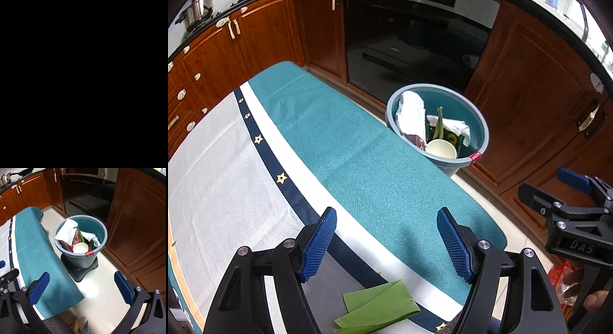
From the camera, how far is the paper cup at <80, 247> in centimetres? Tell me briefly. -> 35.6 cm from the camera.
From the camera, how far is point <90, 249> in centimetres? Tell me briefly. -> 35.0 cm from the camera.
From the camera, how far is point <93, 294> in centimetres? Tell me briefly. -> 57.8 cm from the camera.
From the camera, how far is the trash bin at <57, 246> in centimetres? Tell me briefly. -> 29.0 cm from the camera.
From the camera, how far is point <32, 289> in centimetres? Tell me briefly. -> 6.3 cm from the camera.
